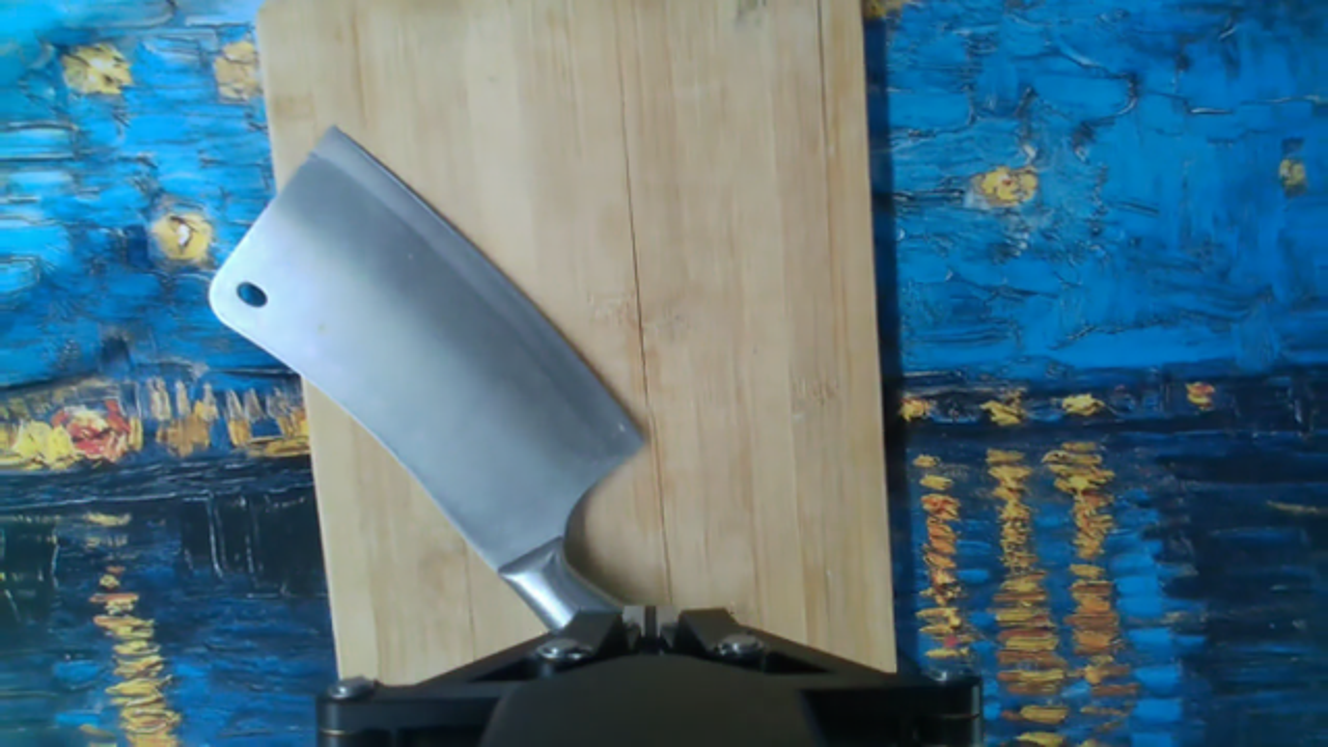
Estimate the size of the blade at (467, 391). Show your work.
Real span ≈ 16.5 cm
Edge pixels: (269, 210), (580, 494)
Span in pixels = √((580 - 269)² + (494 - 210)²) = 421 px
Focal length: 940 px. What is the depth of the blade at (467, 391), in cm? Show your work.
Depth = focal length × real span / span in pixels = 940 × 16.5 / 421 = 36.8 cm
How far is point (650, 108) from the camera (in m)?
0.370
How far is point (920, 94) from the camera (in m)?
0.390
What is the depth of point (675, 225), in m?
0.375
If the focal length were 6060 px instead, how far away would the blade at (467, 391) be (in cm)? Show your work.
Depth = focal length × real span / span in pixels = 6060 × 16.5 / 421 = 237.5 cm
